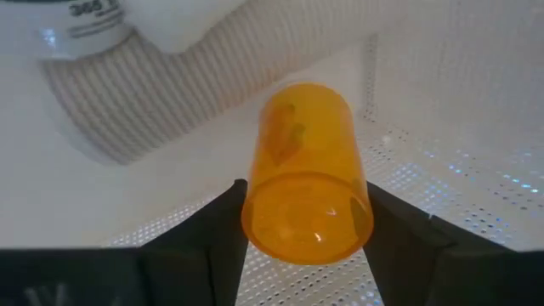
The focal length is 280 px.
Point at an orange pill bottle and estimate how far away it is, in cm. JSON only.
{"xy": [306, 173], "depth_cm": 7.7}
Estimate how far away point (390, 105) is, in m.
0.18
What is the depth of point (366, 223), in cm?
8.1
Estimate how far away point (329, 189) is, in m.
0.08
